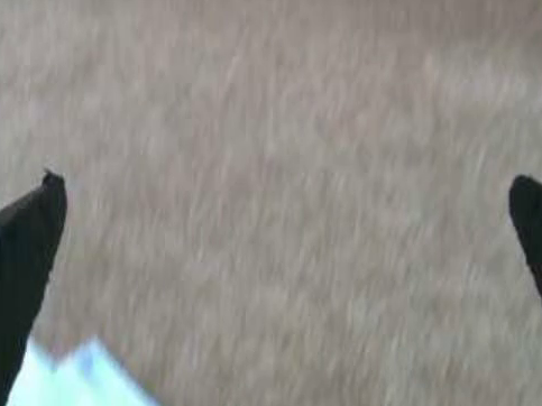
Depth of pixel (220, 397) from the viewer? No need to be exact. Close to 22 cm.
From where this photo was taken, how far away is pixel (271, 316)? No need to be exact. Somewhere near 25 cm.
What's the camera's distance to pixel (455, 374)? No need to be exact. I'd say 23 cm.
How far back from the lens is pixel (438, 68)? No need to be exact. Roughly 36 cm from the viewpoint.
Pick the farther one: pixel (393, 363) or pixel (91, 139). Pixel (91, 139).
